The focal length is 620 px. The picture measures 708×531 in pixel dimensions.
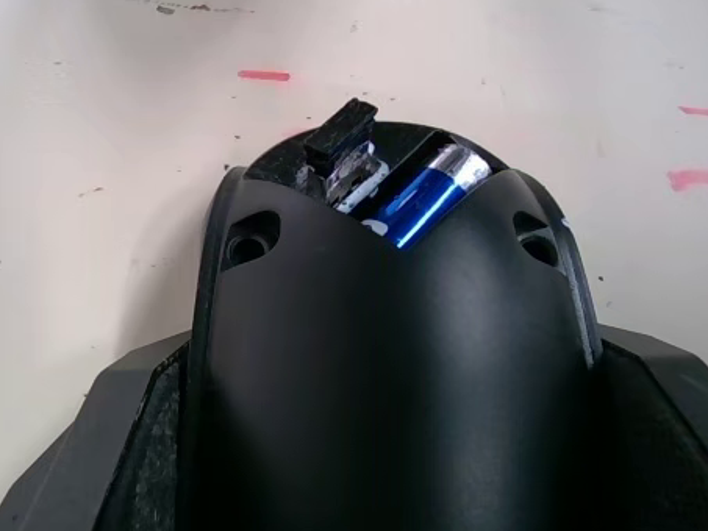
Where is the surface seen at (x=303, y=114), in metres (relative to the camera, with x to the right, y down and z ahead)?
(-0.011, -0.033, 0.136)

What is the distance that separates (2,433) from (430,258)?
0.074m

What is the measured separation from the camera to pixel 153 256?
0.377 ft

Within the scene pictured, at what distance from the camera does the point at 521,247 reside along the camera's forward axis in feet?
0.299

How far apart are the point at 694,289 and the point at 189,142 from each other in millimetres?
106

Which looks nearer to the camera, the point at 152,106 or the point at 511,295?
the point at 511,295

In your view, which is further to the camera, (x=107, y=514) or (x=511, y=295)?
(x=511, y=295)

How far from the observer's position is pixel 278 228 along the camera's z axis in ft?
0.296

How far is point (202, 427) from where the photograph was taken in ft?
0.253

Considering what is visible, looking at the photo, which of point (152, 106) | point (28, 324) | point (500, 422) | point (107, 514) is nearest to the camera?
point (107, 514)

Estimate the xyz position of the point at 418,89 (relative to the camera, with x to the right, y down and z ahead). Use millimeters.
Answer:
(15, -40, 142)

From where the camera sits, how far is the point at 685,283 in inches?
4.82

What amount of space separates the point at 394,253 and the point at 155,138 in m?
0.070

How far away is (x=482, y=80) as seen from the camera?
145mm

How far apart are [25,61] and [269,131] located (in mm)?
60

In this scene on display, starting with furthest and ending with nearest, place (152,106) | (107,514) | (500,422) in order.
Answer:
(152,106) → (500,422) → (107,514)

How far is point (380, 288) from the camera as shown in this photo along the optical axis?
83 mm

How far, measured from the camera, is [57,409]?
0.099 meters

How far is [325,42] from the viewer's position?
14.8 cm

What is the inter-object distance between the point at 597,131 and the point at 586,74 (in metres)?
0.018

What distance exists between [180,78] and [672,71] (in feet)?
0.384

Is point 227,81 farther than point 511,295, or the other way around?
point 227,81

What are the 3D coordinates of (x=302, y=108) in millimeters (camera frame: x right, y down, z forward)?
(-11, -34, 137)
